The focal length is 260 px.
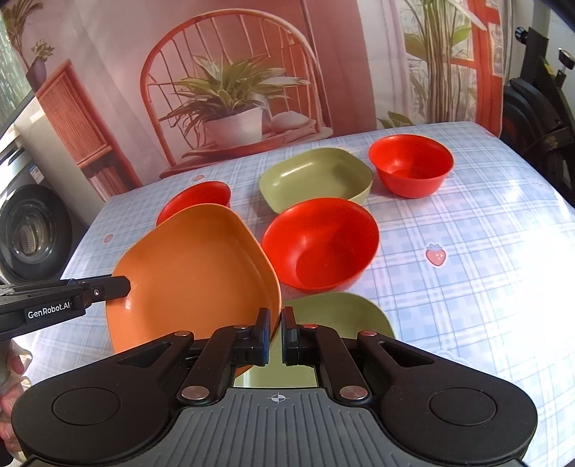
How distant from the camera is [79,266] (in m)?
0.460

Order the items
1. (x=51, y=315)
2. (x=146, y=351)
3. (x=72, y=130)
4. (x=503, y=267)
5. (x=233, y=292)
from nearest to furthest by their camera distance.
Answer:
(x=146, y=351)
(x=51, y=315)
(x=233, y=292)
(x=503, y=267)
(x=72, y=130)

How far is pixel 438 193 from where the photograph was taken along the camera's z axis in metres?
0.318

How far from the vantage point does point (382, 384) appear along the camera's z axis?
0.063 meters

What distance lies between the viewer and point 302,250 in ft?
1.027

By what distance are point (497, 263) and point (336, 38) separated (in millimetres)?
512

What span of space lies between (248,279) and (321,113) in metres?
0.536

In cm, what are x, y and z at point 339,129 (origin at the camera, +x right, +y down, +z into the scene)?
(15.8, -30.1, 60.2)

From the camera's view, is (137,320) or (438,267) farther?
(438,267)

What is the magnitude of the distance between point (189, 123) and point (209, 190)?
0.309 meters

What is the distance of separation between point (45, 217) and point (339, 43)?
61.11 inches

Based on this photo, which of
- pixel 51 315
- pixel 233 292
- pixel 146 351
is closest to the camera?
pixel 146 351

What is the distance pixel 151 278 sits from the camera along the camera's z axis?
202mm

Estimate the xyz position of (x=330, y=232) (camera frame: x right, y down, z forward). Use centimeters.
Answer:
(6.5, -2.2, 31.1)

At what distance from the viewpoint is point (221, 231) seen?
19.6 centimetres

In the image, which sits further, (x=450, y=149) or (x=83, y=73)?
(x=83, y=73)

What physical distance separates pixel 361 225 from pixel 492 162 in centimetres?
30.2

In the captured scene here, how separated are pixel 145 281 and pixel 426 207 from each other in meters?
0.331

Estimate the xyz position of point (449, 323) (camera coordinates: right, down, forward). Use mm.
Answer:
(166, 69, 212)

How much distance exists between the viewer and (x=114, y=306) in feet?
0.589

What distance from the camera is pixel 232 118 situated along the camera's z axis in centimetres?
57.3

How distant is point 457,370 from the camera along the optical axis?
5.7 cm

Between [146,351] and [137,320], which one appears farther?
[137,320]
